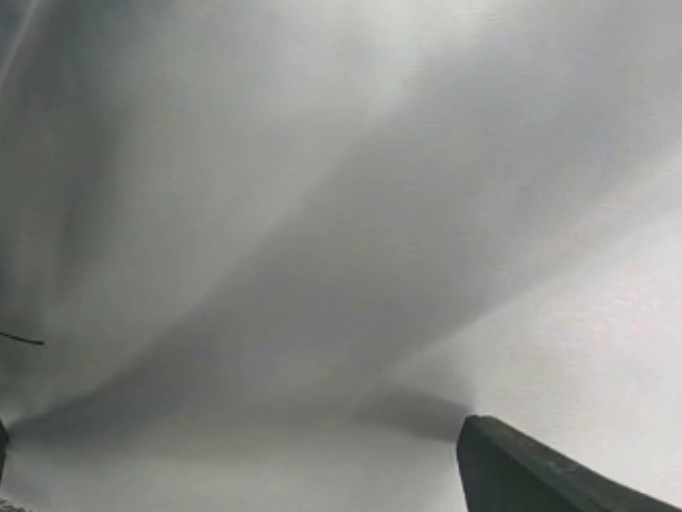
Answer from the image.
**Question:** Let me know the depth of point (34, 385). (in metres) Use a full sentence.
**Answer:** From the lens, point (34, 385) is about 0.137 metres away.

**Question:** Let me know the depth of point (410, 79). (in metres) Use a full sentence.
**Answer:** From the lens, point (410, 79) is about 0.128 metres away.

**Question:** Let me know the depth of point (366, 432). (in metres) Use a full sentence.
**Answer:** From the lens, point (366, 432) is about 0.155 metres away.

**Question:** Let me know the depth of point (468, 366). (in metres) Use a full sentence.
**Answer:** From the lens, point (468, 366) is about 0.151 metres away.

**Question:** Let me know the depth of point (17, 424). (in metres) Use a full sentence.
**Answer:** From the lens, point (17, 424) is about 0.140 metres away.

**Question:** Let me know the depth of point (329, 126). (in metres) Use a full sentence.
**Answer:** From the lens, point (329, 126) is about 0.129 metres away.

**Question:** Please report the distance between the lens and point (315, 5). (in metres) Use a full sentence.
**Answer:** The distance from the camera to point (315, 5) is 0.121 metres.

